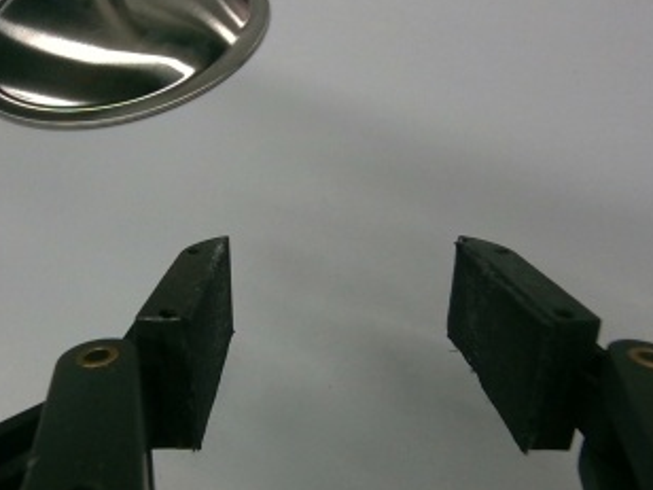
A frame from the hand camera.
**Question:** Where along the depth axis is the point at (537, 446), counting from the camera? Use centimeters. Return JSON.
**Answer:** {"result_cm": 7.3}

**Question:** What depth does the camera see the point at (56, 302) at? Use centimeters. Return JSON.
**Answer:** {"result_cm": 13.4}

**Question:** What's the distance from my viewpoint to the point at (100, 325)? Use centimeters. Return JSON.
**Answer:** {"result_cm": 13.0}

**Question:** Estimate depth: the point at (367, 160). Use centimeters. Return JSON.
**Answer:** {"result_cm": 16.4}

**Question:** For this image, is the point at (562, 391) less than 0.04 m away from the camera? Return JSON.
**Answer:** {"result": false}

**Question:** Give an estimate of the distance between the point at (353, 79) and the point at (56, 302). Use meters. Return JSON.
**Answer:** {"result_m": 0.137}

